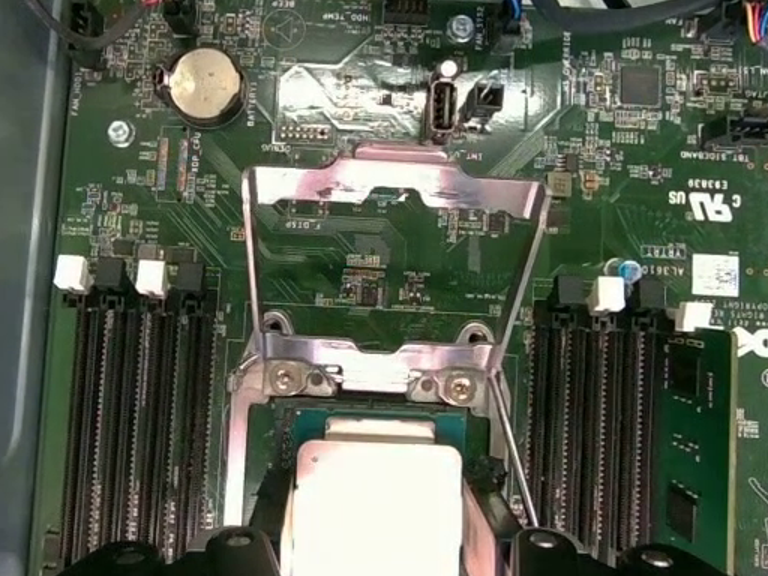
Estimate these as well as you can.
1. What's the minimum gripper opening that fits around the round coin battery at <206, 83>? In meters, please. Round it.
around 0.02 m
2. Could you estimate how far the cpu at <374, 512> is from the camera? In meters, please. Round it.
around 0.15 m
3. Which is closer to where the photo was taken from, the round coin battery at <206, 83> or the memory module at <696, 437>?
the memory module
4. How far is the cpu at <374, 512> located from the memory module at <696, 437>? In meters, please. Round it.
around 0.08 m
